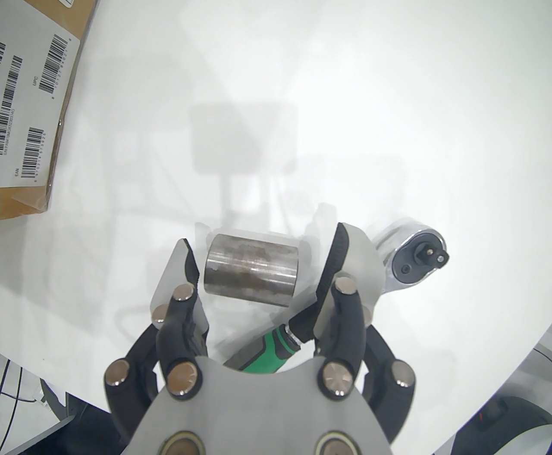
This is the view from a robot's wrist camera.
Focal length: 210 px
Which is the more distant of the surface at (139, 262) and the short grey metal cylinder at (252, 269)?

surface at (139, 262)

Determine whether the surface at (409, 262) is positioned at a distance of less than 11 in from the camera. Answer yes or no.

yes

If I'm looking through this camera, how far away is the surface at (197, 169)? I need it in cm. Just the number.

13.5

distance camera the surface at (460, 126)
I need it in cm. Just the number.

12.0

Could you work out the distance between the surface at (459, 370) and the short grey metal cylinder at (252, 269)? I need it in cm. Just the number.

20.4

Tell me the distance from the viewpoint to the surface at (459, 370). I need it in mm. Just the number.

165

